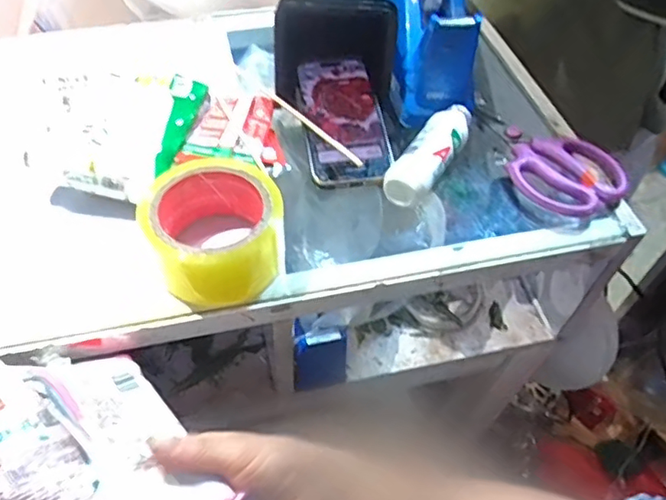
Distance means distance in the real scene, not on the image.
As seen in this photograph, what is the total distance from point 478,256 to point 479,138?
17.6 centimetres

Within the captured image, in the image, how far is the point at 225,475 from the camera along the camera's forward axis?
1.029ft

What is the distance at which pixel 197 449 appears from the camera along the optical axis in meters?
0.302

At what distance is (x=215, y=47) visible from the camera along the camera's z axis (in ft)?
2.056

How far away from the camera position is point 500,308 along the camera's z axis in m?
0.621

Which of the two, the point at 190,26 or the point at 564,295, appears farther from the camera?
the point at 190,26

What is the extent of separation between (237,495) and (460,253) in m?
0.247

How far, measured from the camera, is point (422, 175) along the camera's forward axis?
0.463 metres

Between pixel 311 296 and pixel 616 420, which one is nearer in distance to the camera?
pixel 311 296

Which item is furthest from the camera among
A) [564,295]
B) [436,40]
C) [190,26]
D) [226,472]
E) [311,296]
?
[190,26]

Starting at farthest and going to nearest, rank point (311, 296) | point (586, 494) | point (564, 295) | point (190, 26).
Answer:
point (586, 494)
point (190, 26)
point (564, 295)
point (311, 296)

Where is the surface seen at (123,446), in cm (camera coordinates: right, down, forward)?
(-11.5, 10.7, 30.2)

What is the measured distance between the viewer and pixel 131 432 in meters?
0.316

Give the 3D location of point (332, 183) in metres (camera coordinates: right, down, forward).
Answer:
(-0.001, -0.056, 0.483)

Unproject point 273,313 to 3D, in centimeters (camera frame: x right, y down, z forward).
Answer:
(-4.5, 4.8, 42.6)

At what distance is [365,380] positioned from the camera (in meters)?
0.564

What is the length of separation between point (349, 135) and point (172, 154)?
15.6cm

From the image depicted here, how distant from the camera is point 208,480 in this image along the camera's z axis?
1.016 feet

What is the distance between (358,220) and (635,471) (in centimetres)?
93.4

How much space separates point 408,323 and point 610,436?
2.654 feet

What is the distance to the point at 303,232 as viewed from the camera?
51.6 cm

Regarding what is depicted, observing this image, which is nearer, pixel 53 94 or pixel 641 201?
pixel 53 94

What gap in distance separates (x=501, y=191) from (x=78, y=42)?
48.2 centimetres
